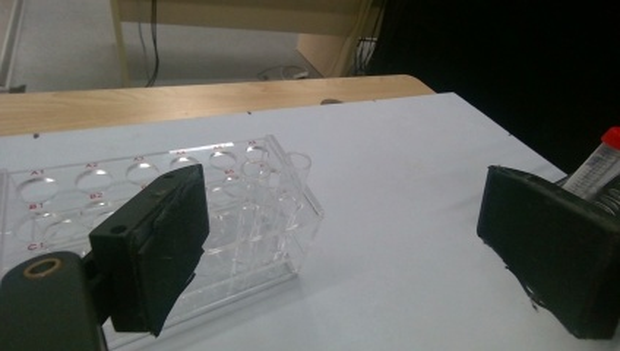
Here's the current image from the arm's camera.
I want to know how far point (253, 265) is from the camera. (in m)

0.201m or so.

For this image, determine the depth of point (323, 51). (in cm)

Roughly 201.0cm.

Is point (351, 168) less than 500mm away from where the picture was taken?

yes

